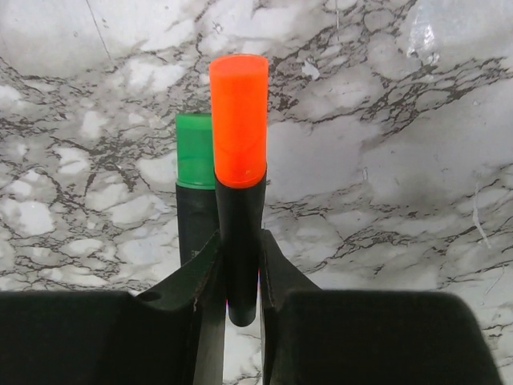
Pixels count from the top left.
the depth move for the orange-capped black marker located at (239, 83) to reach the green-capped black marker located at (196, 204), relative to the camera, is farther
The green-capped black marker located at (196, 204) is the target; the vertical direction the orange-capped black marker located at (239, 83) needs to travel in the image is down.
